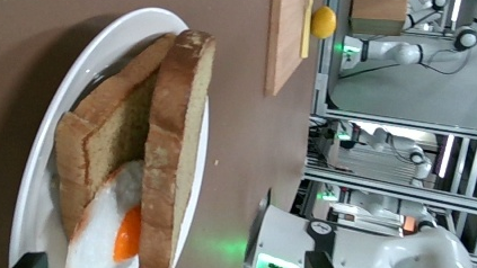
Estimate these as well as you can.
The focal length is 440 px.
How far across, left or right, is the egg from the jaws?

0.045 m to the left.

how far in front of the tool tip is the egg, along the approach

Approx. 0.076 m.

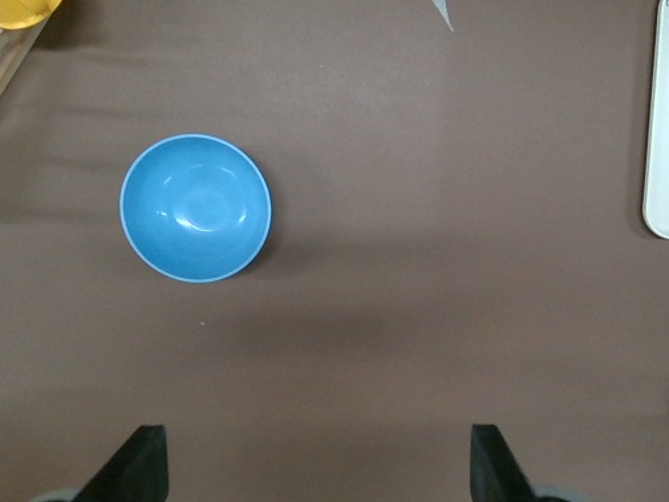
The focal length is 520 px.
How far across, left or right, is the blue bowl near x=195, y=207 from the jaws?

0.145 m to the left.

how far in front of the tool tip is the blue bowl, along the approach

Approx. 0.346 m.

